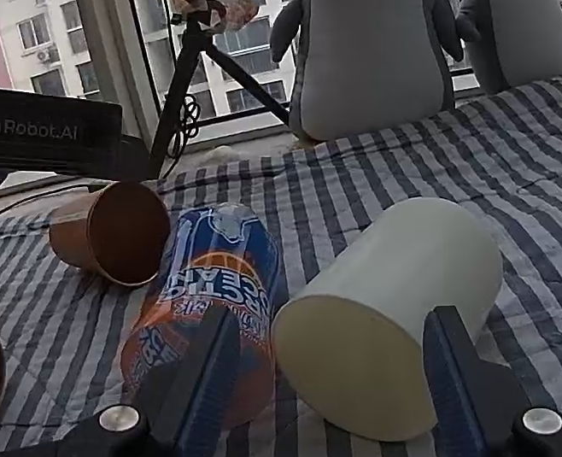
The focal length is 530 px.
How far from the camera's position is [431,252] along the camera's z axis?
7.86 inches

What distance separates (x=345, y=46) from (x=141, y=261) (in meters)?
0.29

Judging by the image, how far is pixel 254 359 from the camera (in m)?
0.21

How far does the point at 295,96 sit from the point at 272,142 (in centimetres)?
7.0

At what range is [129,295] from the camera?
0.35m

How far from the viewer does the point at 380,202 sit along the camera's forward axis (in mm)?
386

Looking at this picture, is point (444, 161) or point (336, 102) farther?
point (336, 102)

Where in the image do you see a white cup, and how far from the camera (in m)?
[378, 325], 0.171 m

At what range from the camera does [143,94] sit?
2.039 feet

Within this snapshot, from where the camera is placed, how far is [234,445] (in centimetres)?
21.3

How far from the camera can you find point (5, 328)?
341 mm

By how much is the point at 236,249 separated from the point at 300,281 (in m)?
0.07

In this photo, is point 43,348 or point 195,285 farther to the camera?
point 43,348

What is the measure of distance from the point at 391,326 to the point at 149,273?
0.772ft

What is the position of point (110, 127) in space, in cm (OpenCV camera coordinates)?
(-5.7, -3.2, 16.6)

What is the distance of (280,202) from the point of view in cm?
42.4

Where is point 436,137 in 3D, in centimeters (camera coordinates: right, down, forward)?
(14.0, -8.2, 45.6)

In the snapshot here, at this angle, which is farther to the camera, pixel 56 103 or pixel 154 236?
pixel 154 236
